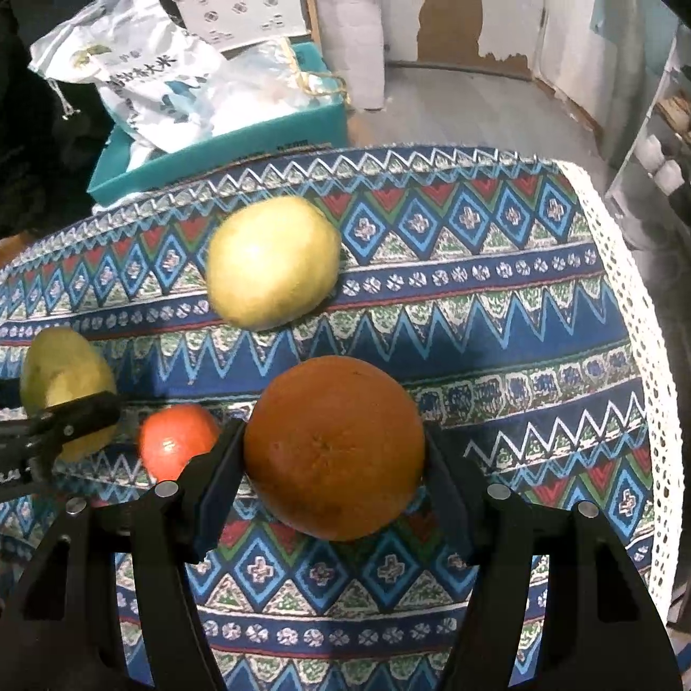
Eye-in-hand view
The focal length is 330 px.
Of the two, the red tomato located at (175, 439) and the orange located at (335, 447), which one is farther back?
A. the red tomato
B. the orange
A

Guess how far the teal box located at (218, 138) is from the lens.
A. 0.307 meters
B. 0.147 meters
A

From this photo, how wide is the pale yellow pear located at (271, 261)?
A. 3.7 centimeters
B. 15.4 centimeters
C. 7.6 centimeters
C

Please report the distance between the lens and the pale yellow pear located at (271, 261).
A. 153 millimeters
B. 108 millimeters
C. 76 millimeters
A

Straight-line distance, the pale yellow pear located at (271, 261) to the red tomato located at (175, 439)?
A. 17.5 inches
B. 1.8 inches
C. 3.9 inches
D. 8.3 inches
C

